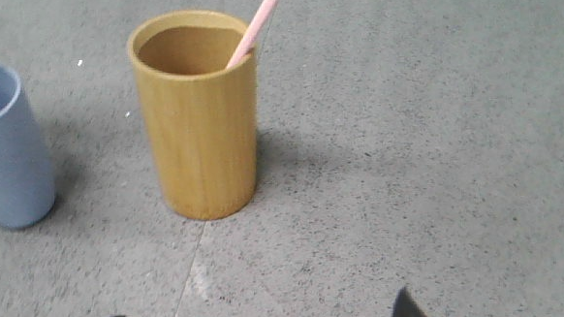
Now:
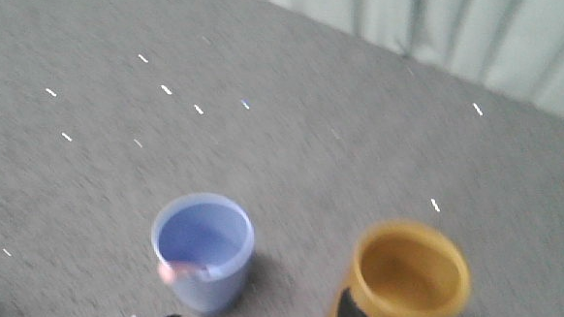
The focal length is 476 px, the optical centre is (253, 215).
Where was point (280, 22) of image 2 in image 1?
out of view
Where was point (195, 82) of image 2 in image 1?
out of view
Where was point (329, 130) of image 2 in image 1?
[124, 35]
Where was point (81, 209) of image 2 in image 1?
out of view
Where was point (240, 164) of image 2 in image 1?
[33, 86]
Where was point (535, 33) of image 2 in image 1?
out of view
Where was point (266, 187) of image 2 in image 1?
[68, 97]
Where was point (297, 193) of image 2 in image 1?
[103, 93]
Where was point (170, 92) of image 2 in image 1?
out of view
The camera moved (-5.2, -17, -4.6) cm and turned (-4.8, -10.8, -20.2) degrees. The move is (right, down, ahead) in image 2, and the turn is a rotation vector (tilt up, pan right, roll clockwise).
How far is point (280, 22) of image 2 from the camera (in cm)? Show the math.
In image 1: out of view, so can't triangulate
Estimated depth: about 72.2 cm
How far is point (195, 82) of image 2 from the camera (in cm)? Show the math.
In image 1: out of view, so can't triangulate
Estimated depth: about 63.8 cm
